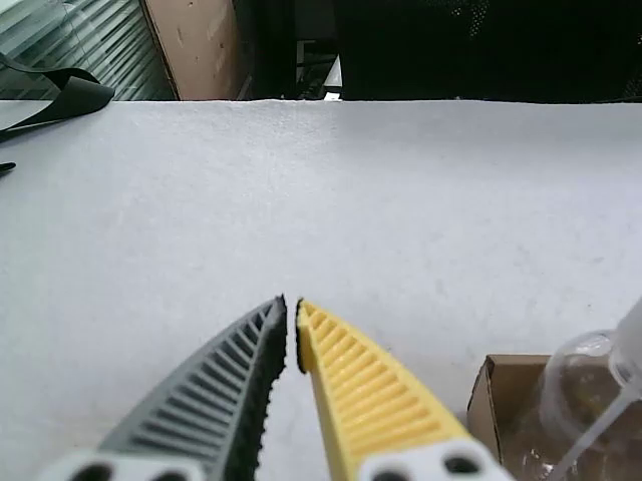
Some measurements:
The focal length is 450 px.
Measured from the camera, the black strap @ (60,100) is 17.9 inches away.
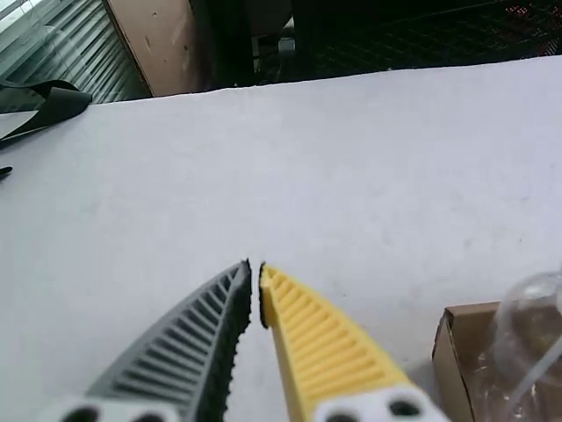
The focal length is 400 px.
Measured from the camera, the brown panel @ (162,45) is 44.7 inches away.
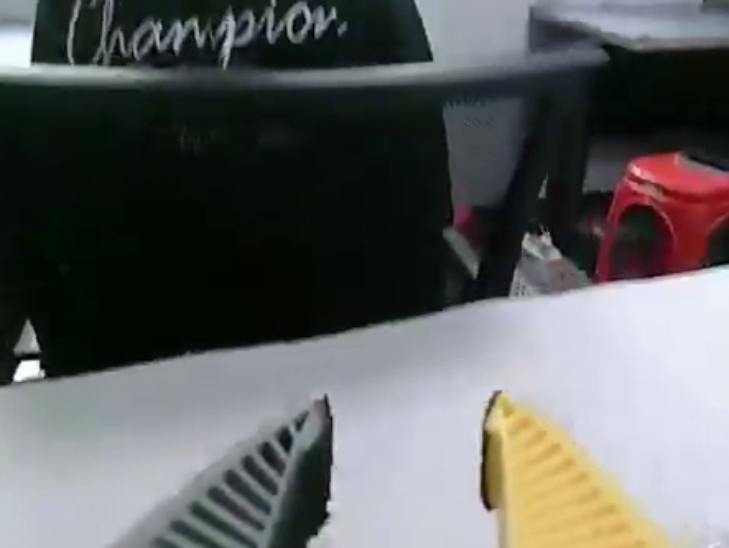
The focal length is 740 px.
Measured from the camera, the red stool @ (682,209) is 55.6 inches away.
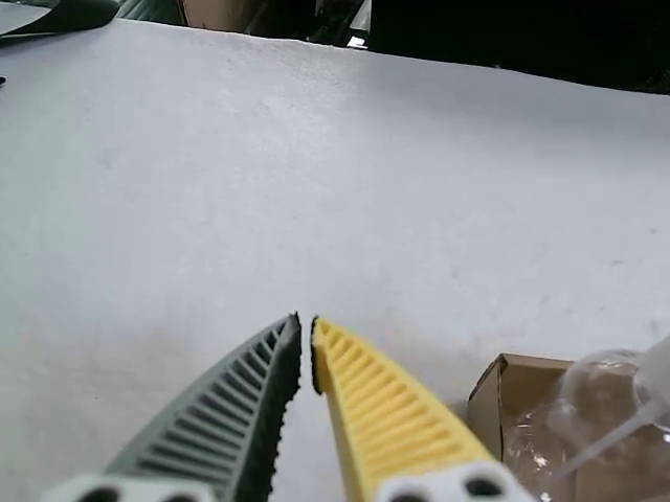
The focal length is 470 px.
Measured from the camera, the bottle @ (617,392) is 5.6 inches away.
